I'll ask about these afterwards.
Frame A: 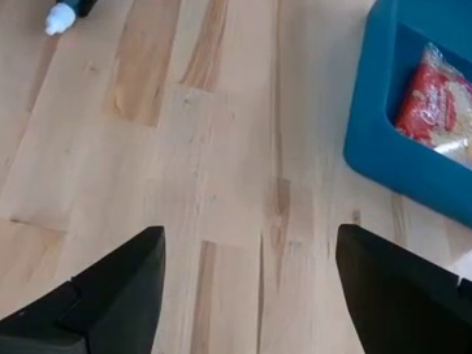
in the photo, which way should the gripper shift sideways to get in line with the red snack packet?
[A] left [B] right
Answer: B
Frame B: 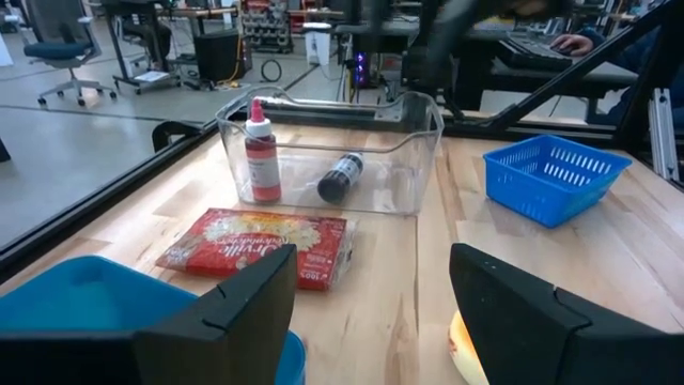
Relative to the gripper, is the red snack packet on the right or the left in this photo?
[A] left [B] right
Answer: A
